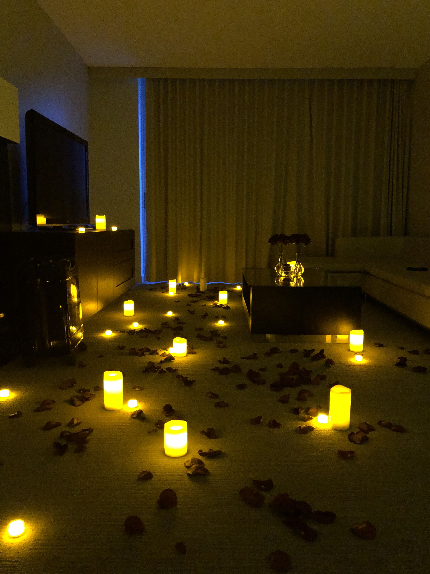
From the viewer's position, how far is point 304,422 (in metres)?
1.74

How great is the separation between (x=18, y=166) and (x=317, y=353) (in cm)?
254

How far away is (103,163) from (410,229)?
3.82 meters

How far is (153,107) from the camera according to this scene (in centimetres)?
530

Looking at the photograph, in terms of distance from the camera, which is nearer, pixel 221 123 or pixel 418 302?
pixel 418 302

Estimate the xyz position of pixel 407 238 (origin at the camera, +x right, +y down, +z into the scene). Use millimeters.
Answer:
(2097, -527, 4816)

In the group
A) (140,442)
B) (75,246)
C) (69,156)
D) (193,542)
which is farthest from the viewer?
(69,156)

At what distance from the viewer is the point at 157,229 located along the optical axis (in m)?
5.51

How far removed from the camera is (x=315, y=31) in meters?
4.10

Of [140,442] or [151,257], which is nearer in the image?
[140,442]

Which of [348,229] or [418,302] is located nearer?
[418,302]

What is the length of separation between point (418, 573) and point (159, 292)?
405cm

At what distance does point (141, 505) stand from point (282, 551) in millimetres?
408

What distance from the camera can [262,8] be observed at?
3.70 metres

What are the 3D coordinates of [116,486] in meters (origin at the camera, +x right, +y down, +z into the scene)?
(-0.29, 0.59, 1.30)

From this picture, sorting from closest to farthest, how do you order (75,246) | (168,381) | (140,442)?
(140,442)
(168,381)
(75,246)

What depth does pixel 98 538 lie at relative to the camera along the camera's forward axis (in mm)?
1088

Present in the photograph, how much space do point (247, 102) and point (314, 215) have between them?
62.1 inches

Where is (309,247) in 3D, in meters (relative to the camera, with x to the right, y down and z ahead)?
(1.17, -0.49, 5.49)

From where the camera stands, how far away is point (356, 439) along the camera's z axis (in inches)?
61.7

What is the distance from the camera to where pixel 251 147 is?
5.39 metres

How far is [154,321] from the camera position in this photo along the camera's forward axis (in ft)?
11.3

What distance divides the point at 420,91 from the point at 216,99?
7.63 feet
